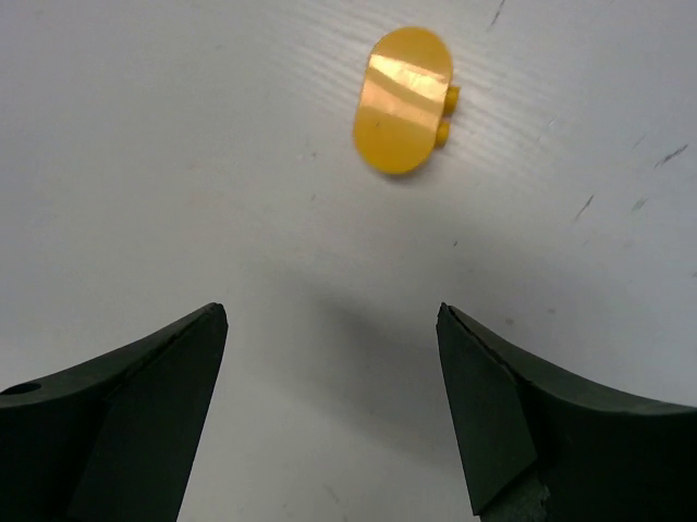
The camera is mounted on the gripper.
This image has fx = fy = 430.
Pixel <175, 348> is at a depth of 11 centimeters.
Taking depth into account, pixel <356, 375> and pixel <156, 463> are 17 centimeters apart.
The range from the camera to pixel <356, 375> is 26 centimeters.
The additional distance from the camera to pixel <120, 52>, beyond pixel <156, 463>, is 15 centimeters.
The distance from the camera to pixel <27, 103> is 27 centimeters.
